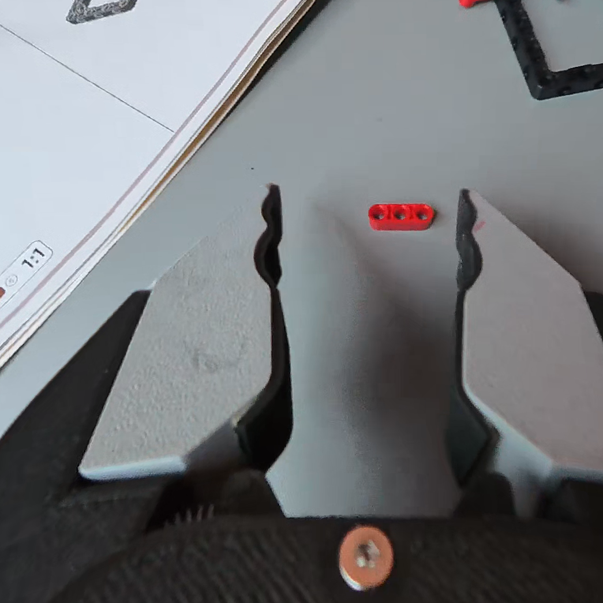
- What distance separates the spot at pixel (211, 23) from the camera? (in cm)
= 20.3
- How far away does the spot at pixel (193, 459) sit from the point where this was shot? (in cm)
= 7.0
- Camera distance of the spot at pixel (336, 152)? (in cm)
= 18.2
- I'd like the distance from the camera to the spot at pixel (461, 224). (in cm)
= 11.8
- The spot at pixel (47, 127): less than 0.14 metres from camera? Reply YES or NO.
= NO.
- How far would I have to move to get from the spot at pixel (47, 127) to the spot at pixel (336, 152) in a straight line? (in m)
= 0.125
